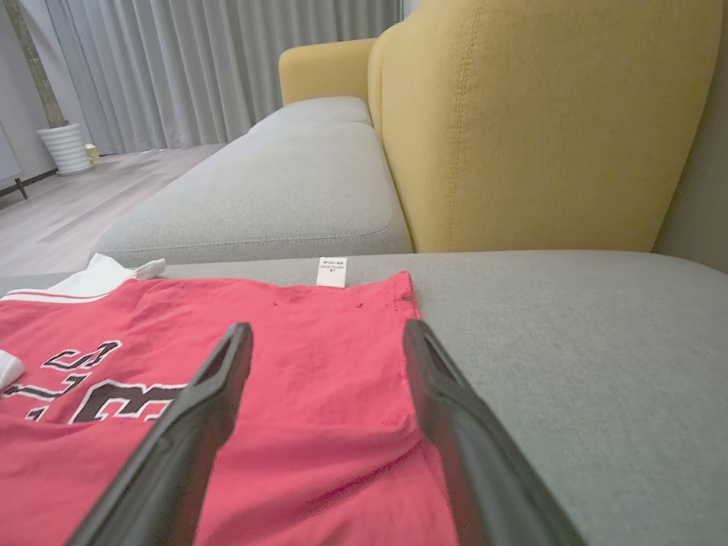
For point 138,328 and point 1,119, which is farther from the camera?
point 1,119

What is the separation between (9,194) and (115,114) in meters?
1.324

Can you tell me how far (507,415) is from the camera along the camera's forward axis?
212mm

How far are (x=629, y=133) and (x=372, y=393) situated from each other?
1.451 ft

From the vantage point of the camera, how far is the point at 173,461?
61 millimetres

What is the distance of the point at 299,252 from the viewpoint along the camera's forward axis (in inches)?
22.60

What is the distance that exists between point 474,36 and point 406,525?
1.551 ft

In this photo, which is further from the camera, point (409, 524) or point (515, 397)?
point (515, 397)

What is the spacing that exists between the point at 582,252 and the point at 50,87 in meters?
3.840

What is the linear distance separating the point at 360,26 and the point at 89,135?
8.968ft

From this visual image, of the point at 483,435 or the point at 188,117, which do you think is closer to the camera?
the point at 483,435

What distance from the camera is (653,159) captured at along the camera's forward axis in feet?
1.567

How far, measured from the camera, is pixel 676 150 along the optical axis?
477mm

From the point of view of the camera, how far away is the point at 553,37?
0.418 meters

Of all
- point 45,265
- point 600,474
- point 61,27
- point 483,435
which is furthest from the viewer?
point 61,27

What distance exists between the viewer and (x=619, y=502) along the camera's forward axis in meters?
0.171

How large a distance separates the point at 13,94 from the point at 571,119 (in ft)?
12.252

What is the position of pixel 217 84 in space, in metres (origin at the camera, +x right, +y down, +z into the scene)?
(-1.322, -1.698, 3.357)

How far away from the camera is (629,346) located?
0.874ft

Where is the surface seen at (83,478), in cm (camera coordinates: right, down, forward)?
(-14.4, 10.5, 16.6)

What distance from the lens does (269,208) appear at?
62.7 cm

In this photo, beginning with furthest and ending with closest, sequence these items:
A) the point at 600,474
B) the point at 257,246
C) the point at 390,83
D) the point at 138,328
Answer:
the point at 390,83 > the point at 257,246 > the point at 138,328 > the point at 600,474

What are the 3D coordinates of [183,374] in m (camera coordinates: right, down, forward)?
(-0.120, 0.067, 0.232)
